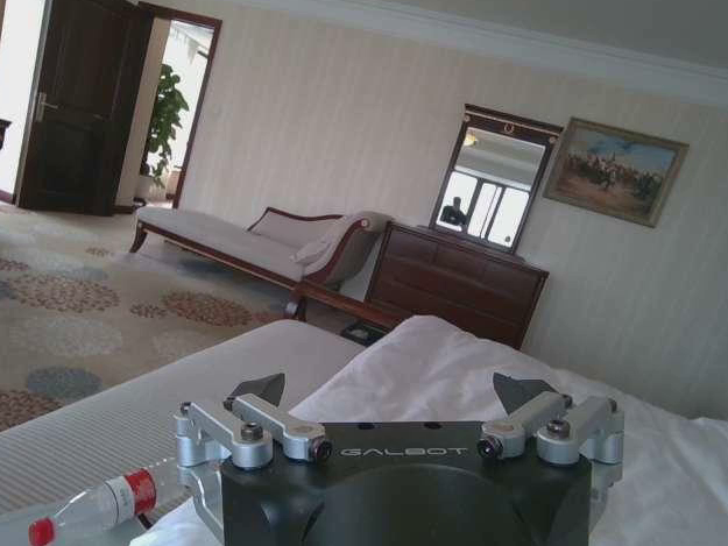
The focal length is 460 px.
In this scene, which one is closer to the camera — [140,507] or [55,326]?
[140,507]

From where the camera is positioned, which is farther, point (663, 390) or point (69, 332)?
point (663, 390)

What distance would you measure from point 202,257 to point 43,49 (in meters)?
2.020

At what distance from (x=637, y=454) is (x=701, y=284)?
2.806 m

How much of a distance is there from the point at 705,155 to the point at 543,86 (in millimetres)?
1206

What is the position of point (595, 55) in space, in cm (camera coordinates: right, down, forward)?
(166.5, -156.4, 328.2)

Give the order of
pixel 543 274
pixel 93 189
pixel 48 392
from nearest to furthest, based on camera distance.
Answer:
pixel 48 392 → pixel 543 274 → pixel 93 189

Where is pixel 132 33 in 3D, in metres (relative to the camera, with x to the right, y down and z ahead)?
(-2.120, -2.197, 4.199)

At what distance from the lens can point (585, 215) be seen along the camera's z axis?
3.399 m

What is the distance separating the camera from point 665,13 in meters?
2.628

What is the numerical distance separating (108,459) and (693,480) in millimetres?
1218

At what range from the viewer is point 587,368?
11.374ft

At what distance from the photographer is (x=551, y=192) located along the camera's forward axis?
135.52 inches

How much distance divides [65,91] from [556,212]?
13.583 feet

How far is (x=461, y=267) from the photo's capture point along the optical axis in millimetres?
3204

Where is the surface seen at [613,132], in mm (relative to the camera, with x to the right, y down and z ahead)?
(1800, -1018, 3298)

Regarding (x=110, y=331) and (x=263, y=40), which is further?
(x=263, y=40)

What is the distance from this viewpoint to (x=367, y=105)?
148.69 inches

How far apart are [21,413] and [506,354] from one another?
1.598m

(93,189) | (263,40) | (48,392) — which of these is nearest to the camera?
(48,392)

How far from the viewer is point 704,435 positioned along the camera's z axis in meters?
1.385

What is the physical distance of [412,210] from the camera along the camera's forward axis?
147.36 inches

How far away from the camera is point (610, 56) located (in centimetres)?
325.2
